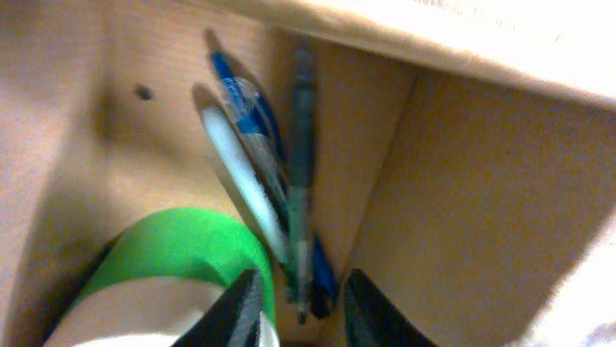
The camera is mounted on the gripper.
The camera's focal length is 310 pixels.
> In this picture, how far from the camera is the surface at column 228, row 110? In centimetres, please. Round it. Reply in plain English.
Approximately 14cm.
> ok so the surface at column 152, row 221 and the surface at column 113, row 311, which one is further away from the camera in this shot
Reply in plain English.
The surface at column 152, row 221, I'd say.
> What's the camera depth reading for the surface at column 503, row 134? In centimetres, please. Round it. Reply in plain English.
9cm.
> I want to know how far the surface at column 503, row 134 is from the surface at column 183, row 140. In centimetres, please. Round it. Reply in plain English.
It comes to 12cm.
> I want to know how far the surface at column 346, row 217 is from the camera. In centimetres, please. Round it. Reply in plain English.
Estimated at 17cm.
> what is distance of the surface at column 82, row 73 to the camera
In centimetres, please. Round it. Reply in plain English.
Looks like 11cm.
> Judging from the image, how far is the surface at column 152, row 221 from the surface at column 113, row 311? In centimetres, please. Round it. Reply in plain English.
I'd say 5cm.
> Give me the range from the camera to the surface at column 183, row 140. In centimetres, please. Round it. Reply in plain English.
I'd estimate 14cm.
